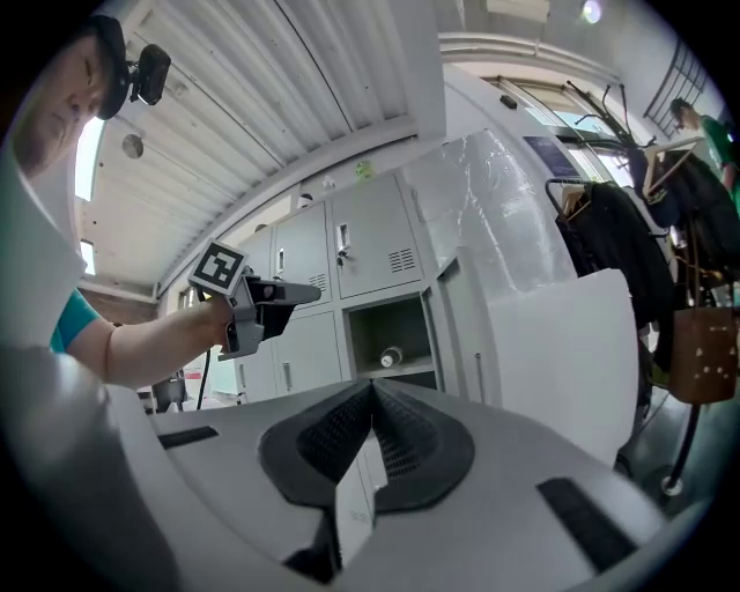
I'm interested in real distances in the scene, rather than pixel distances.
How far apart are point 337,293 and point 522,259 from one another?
22.73 inches

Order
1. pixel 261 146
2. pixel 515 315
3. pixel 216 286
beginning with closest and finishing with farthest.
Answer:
pixel 216 286
pixel 515 315
pixel 261 146

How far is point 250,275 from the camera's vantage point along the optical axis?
8.19 inches

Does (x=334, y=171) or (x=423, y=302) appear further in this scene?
(x=334, y=171)

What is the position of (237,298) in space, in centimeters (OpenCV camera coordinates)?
(-17.3, 0.6, 19.2)

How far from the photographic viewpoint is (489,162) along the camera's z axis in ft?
1.58

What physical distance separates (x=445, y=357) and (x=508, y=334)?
0.558ft

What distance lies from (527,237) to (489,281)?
7.43 inches

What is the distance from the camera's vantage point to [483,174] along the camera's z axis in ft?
1.61

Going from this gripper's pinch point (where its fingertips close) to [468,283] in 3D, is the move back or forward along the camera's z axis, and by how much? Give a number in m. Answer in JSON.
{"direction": "forward", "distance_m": 0.109}

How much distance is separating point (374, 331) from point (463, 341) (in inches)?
24.74

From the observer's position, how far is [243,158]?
3.711 feet

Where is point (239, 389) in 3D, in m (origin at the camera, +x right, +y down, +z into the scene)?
(-0.603, 0.433, 0.623)

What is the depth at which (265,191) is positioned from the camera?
137.9cm

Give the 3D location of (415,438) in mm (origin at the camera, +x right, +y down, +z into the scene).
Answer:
(20, 66, 65)

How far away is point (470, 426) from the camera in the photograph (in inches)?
2.11

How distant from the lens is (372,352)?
81.7cm

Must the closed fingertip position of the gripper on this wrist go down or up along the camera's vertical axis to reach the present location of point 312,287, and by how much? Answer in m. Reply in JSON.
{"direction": "up", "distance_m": 0.064}

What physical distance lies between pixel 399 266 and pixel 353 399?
0.45 meters

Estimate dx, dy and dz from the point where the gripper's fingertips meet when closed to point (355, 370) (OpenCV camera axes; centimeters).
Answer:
(-4.5, 18.0, 39.8)

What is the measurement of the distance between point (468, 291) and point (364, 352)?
1.738ft

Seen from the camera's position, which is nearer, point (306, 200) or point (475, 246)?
point (475, 246)

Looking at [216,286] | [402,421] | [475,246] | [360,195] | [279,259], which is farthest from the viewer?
[279,259]

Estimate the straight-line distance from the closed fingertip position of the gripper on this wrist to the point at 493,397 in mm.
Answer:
198

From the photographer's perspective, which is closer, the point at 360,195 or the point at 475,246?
the point at 475,246

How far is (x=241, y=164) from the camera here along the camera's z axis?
1.18 m

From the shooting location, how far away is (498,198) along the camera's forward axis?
0.46m
